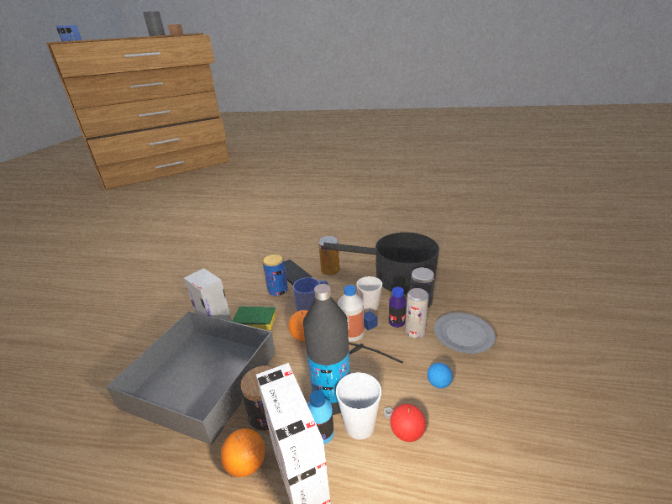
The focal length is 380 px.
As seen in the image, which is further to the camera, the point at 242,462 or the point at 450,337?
the point at 450,337

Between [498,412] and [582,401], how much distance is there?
19.1cm

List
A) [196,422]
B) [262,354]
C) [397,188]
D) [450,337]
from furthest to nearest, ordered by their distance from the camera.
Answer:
[397,188] → [450,337] → [262,354] → [196,422]

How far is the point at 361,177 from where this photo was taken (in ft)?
6.88

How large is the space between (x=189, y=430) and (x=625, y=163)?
96.32 inches

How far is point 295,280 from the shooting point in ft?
4.14

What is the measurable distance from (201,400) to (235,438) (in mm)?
206

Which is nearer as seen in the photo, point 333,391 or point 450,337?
point 333,391

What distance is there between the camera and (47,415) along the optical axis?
864mm

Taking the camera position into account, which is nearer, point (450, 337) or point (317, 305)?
point (317, 305)

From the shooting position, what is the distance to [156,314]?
3.796 feet

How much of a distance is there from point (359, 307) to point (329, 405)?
283 mm

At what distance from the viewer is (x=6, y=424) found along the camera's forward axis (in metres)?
0.85

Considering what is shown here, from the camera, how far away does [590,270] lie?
4.050 ft

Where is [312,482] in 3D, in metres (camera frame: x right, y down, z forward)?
(-0.036, 0.357, 0.582)

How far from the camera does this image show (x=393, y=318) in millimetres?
1039

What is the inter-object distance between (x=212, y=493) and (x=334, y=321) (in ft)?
1.28

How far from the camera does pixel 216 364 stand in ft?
3.17

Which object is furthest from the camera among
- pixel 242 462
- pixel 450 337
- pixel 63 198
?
pixel 63 198

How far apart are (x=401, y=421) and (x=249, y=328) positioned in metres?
0.45

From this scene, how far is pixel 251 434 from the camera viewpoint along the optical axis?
2.355 ft

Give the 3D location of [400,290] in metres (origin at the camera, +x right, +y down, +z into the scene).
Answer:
(0.173, 0.103, 1.013)

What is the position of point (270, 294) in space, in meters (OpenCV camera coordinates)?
(-0.211, 0.136, 1.205)
